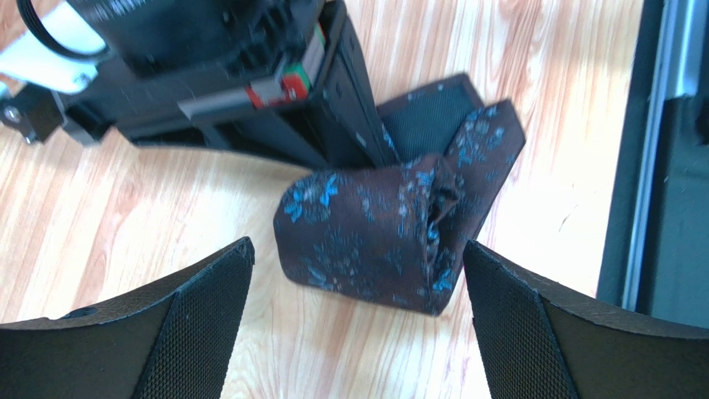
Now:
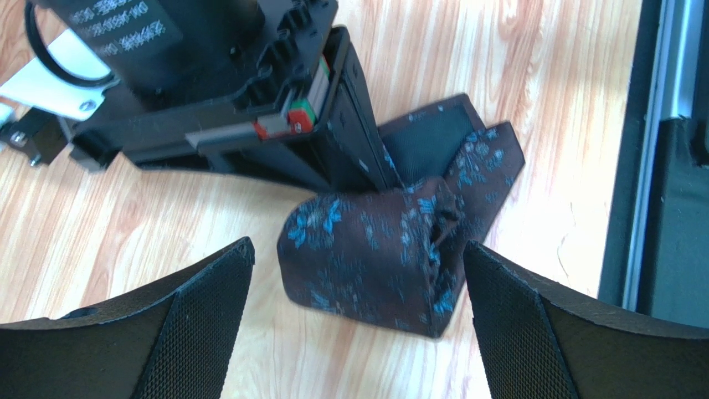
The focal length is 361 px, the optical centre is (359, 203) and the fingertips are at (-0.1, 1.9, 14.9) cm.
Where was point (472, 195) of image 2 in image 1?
[471, 174]
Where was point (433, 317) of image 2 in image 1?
[432, 293]
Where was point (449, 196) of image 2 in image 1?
[448, 174]
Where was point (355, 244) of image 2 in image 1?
[351, 217]
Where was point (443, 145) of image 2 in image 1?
[443, 124]
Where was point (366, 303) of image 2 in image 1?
[364, 278]
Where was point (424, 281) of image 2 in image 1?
[421, 254]
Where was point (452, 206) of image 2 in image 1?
[451, 184]
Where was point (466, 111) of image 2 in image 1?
[466, 90]
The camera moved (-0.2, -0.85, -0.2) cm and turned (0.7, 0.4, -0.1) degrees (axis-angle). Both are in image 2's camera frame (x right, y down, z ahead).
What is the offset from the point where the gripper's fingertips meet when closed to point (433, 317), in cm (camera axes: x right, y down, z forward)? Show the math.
Match in image 1: (432, 293)
Lens distortion: small
Without the rotation = (432, 293) rotated by (-0.7, -0.4, 0.1) degrees = (429, 298)
Disparity in y = 298 - 317 = -19 px
Pixels from centre = 298 - 203 = 95 px
Depth = (focal length · move down - pixels from centre · move ahead) / disparity = (361 · (-0.85) - 95 · (-0.2)) / (-19) = (-306.85 - (-19)) / (-19) = -287.85 / (-19) = 15.2 cm
Right of the camera = (x - centre x) · depth / focal length = (433 - 359) · 15.2 / 361 = 3.1 cm
Down from the camera = (y - centre y) · depth / focal length = (317 - 203) · 15.2 / 361 = 4.8 cm
Offset = (right, down, depth) - fingertips = (3.1, 4.8, 15.2) - (-0.1, 1.9, 14.9) = (3.2, 2.9, 0.3) cm
If I closed now, would that point be between the fingertips? no
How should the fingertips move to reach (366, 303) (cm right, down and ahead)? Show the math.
Match in image 1: (364, 278)
Lens distortion: small
Without the rotation = (364, 278) rotated by (-0.7, -0.4, 0.1) degrees = (361, 283)
Disparity in y = 283 - 303 = -20 px
Pixels from centre = 283 - 203 = 80 px
Depth = (focal length · move down - pixels from centre · move ahead) / disparity = (361 · (-0.85) - 80 · (-0.2)) / (-20) = (-306.85 - (-16)) / (-20) = -290.85 / (-20) = 14.5 cm
Right of the camera = (x - centre x) · depth / focal length = (366 - 359) · 14.5 / 361 = 0.3 cm
Down from the camera = (y - centre y) · depth / focal length = (303 - 203) · 14.5 / 361 = 4.0 cm
Offset = (right, down, depth) - fingertips = (0.3, 4.0, 14.5) - (-0.1, 1.9, 14.9) = (0.4, 2.1, -0.4) cm
If I closed now, would that point be between the fingertips? maybe
